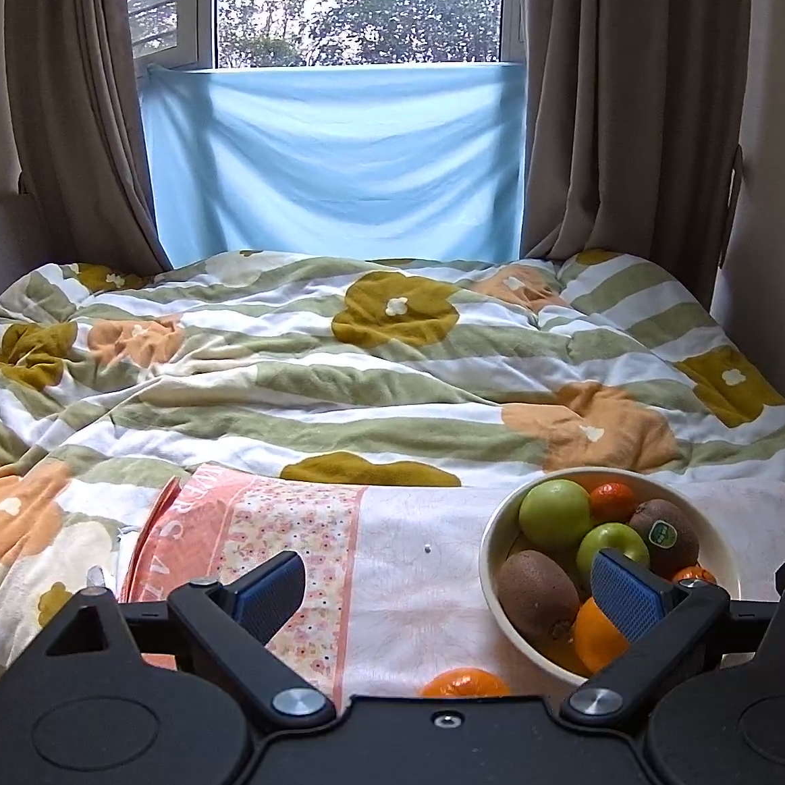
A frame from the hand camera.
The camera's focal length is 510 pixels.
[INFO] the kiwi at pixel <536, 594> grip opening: 47 mm
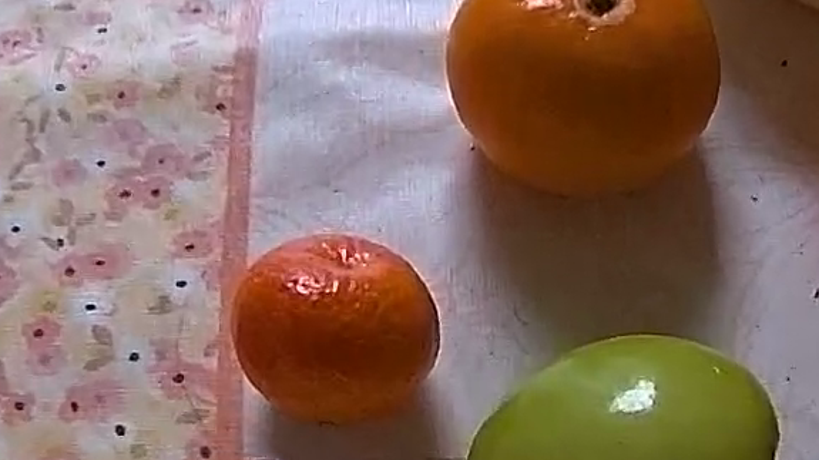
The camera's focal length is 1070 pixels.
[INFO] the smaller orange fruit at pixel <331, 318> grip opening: 39 mm
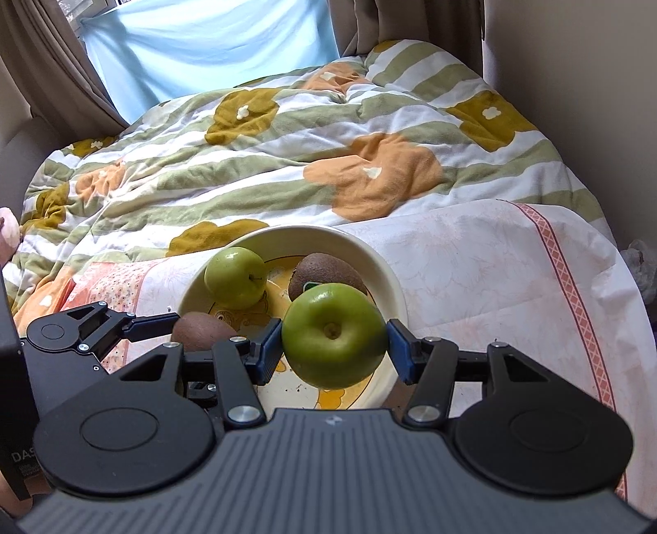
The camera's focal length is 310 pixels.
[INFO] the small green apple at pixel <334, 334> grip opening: 43 mm
